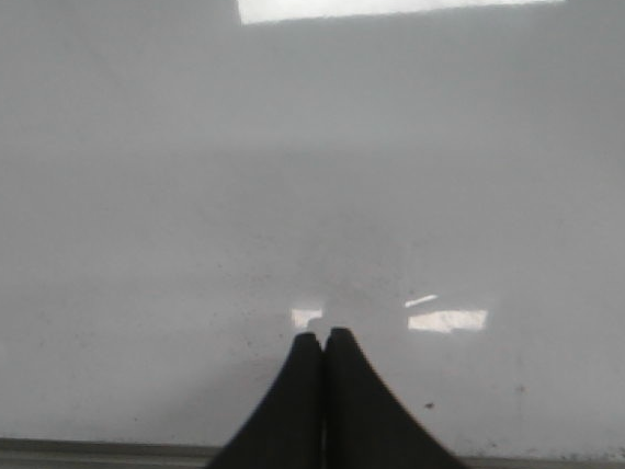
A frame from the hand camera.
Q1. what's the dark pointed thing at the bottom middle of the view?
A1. it looks like the tips of the gripper's black fingers, close together.

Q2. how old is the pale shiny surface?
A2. can't tell from the photo

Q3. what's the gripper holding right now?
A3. nothing that i can see

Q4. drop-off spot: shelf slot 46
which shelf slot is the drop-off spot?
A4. slot 46

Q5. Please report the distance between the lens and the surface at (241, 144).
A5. roughly 5.8 inches

